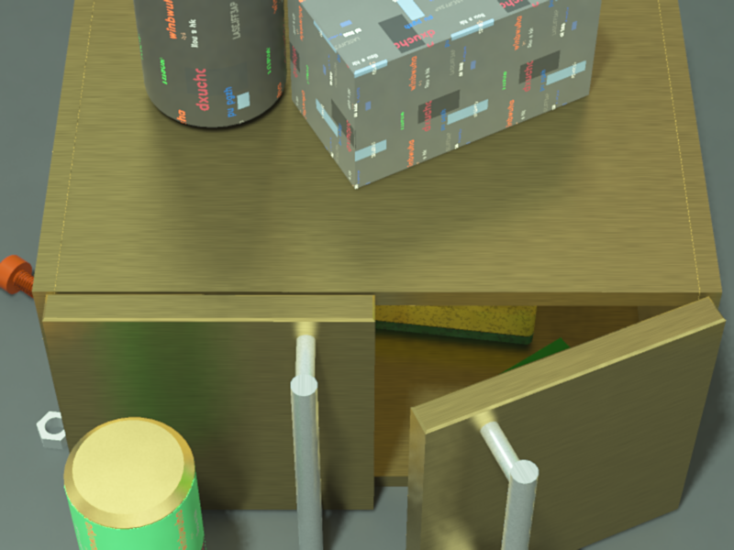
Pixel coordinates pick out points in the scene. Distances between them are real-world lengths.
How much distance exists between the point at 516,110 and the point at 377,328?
0.167 meters

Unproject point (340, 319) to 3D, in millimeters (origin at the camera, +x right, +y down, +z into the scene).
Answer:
(-11, 19, 764)

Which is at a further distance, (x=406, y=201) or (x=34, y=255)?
(x=34, y=255)

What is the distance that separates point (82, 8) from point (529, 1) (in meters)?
0.230

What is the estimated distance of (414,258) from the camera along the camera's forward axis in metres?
0.784

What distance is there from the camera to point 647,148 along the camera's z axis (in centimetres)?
82.3

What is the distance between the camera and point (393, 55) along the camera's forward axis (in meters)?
0.757

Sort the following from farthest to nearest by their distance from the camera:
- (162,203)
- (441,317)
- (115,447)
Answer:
1. (441,317)
2. (162,203)
3. (115,447)

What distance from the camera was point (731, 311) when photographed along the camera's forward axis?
960mm

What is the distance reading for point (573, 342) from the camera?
3.070 ft

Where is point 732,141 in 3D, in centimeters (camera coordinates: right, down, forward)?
(20.6, -7.5, 103.5)

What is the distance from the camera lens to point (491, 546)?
0.827 meters

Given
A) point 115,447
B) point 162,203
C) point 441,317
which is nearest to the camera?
point 115,447

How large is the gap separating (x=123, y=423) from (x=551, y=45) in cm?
24.8

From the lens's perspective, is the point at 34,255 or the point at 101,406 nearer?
the point at 101,406

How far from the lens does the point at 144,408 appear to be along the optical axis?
814 millimetres

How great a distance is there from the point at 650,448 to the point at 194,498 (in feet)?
0.689

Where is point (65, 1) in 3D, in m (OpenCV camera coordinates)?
(-0.182, -0.165, 1.106)

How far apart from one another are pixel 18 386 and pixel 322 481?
17.5 cm

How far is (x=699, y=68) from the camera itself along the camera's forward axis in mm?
1072

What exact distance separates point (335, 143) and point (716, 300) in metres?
0.179

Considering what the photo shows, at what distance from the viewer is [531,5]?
0.777 meters
